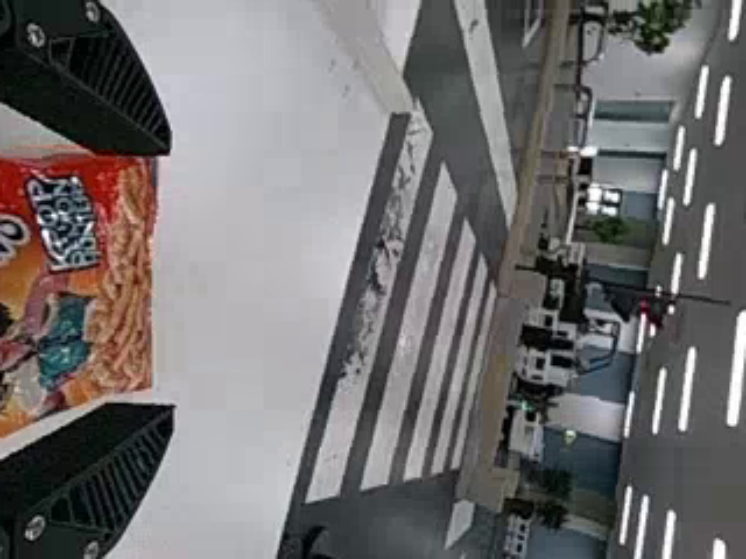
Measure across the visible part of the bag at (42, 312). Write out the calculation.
Actual span ≈ 14.6 cm
Opposite edges: (41, 419), (44, 155)
Span in pixels = √((44 − 41)² + (419 − 155)²) = 264 px
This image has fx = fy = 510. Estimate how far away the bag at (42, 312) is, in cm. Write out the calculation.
Depth = focal length × actual span ÷ span in pixels = 510 × 14.6 ÷ 264 = 28.2 cm
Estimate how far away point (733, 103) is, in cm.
791.3
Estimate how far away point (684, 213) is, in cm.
1000.1
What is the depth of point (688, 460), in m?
6.72
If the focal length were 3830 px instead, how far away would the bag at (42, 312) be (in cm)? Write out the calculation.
Depth = focal length × actual span ÷ span in pixels = 3830 × 14.6 ÷ 264 = 211.8 cm
